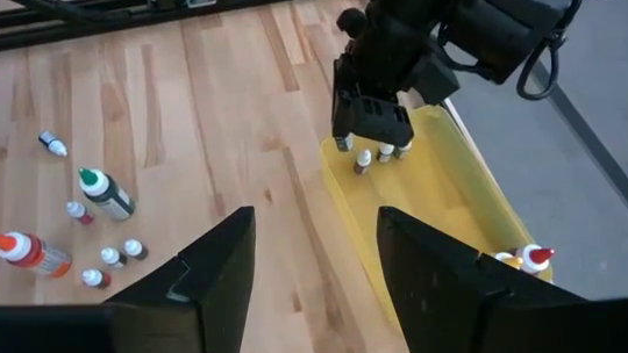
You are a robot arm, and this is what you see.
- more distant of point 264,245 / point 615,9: point 615,9
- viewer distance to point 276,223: 50cm
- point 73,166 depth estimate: 51cm
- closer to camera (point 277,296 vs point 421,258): point 421,258
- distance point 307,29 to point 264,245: 39cm
